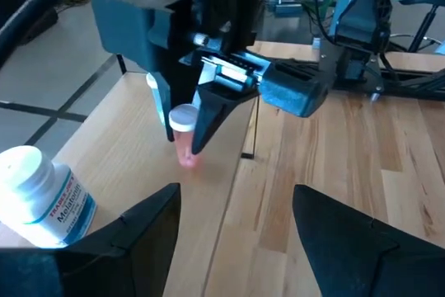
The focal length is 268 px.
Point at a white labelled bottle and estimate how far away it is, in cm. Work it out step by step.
Pixel: (30, 198)
Edge pixels: (14, 230), (59, 164)
Apparent span = sqrt((59 - 14)^2 + (230 - 164)^2) = 80 px
Real span ≈ 5.4 cm
Distance from the camera = focal length * real span / apparent span = 268 * 5.4 / 80 = 18.1 cm
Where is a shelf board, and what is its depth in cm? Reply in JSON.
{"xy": [118, 148], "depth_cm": 29.3}
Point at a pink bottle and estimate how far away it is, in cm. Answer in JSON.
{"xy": [187, 148], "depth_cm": 25.0}
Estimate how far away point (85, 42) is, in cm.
257.2
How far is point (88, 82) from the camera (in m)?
2.125
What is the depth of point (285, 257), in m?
0.350
